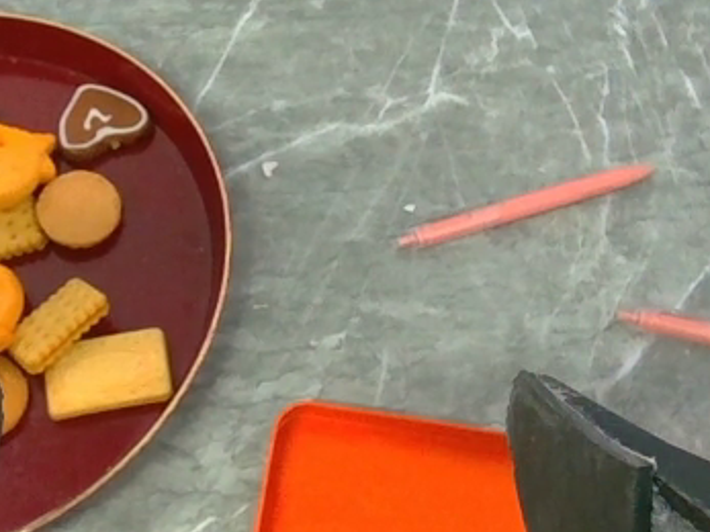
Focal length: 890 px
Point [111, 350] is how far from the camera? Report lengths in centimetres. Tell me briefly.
Point [111, 350] appears at a camera distance of 39.5 cm.
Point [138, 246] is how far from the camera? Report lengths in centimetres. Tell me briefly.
Point [138, 246] appears at a camera distance of 43.4 cm.
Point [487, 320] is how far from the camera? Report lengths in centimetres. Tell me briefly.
Point [487, 320] appears at a camera distance of 43.3 cm.
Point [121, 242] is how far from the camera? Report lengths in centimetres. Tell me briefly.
Point [121, 242] appears at a camera distance of 43.5 cm.
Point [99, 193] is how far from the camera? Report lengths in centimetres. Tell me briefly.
Point [99, 193] appears at a camera distance of 43.7 cm.
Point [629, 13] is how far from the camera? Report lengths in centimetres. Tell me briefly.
Point [629, 13] appears at a camera distance of 53.8 cm.
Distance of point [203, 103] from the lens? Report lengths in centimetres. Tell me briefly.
Point [203, 103] sits 48.5 cm from the camera.
